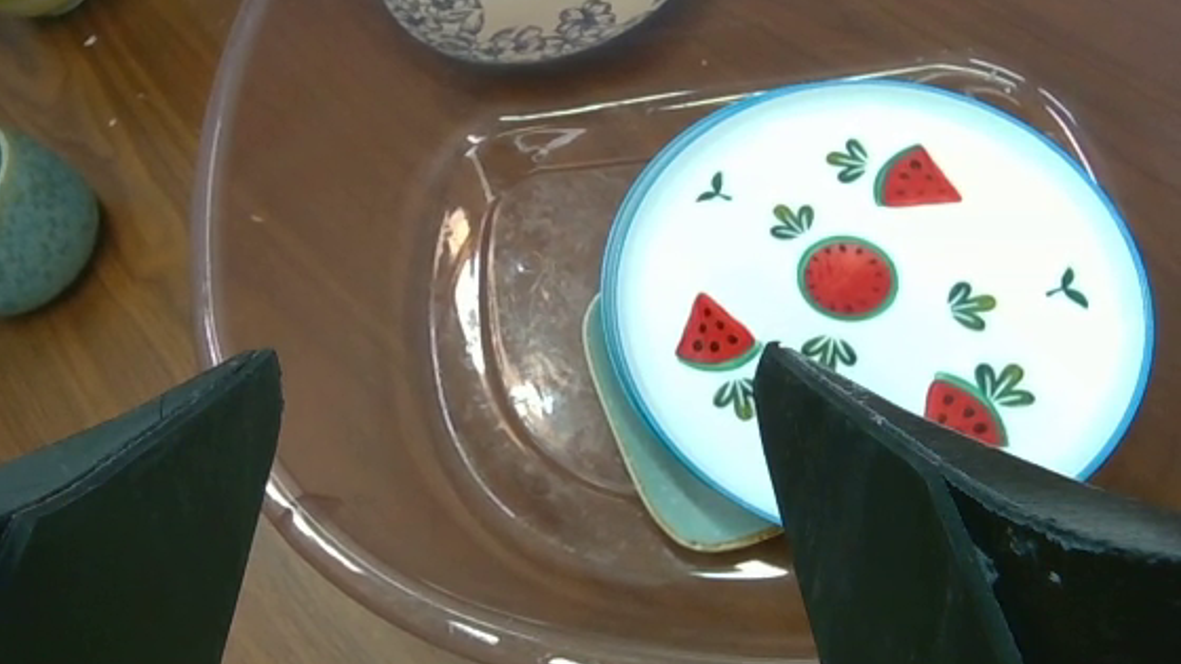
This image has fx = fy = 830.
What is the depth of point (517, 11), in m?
0.514
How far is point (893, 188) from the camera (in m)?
0.366
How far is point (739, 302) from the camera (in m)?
0.361
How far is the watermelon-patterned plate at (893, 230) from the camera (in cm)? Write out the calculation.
Physical span ≈ 20.9 cm
Opposite edges: (606, 329), (1136, 253)
Span in pixels = √((1136 − 606)² + (329 − 253)²) = 535 px
Distance = focal length × physical span / span in pixels = 830 × 20.9 / 535 = 32.4 cm
